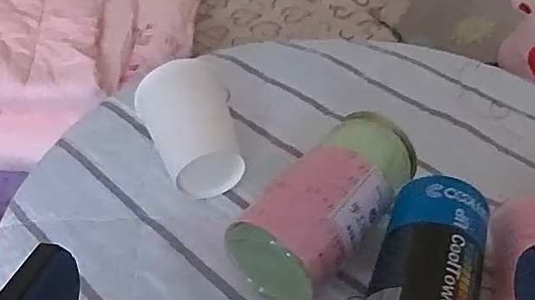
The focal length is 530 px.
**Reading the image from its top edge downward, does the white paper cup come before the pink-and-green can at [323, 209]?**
yes

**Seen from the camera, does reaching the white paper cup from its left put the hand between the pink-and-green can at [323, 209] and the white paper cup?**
no

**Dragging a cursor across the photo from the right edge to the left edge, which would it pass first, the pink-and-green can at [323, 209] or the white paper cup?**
the pink-and-green can

